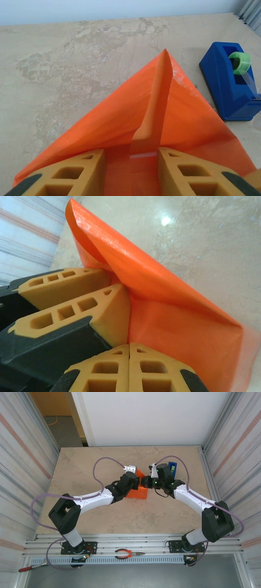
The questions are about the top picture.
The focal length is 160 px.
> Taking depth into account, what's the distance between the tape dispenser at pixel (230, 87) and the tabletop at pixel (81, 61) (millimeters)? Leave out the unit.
297
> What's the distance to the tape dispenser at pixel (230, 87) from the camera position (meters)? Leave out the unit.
0.280
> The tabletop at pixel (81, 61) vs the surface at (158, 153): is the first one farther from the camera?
Yep.
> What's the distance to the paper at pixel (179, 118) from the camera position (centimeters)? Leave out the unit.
8.7
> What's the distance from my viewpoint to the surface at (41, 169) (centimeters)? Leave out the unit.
6.9
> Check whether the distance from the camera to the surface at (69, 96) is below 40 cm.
Yep.
